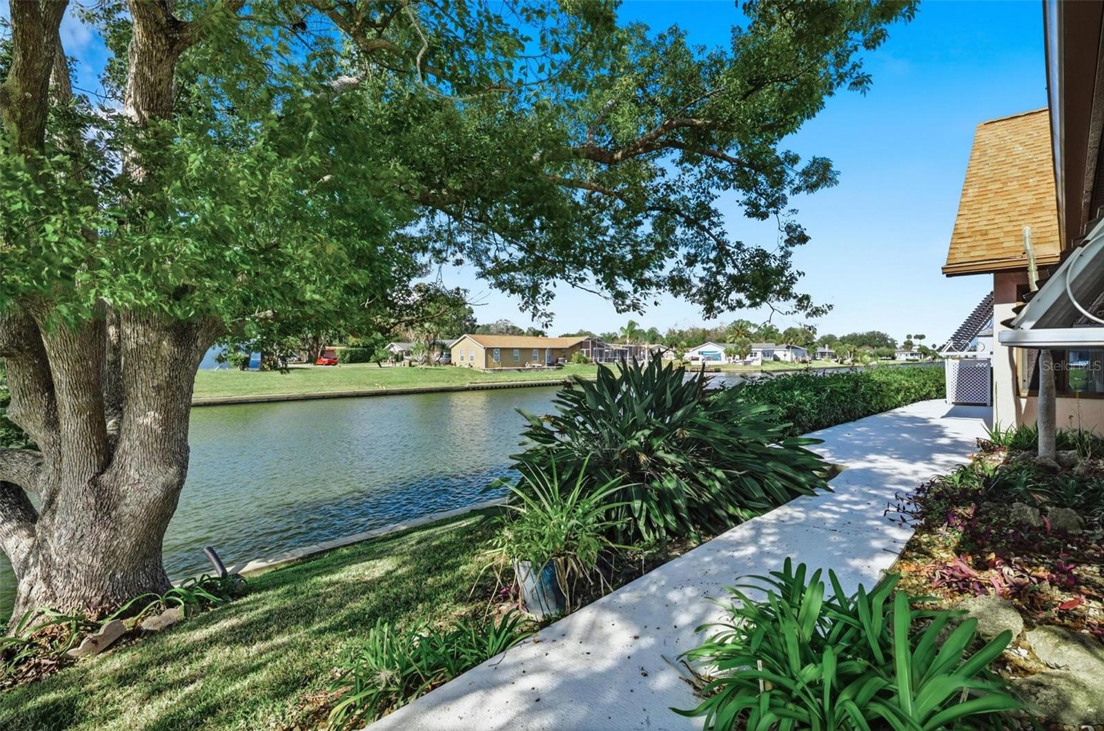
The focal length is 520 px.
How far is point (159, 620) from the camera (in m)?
3.48
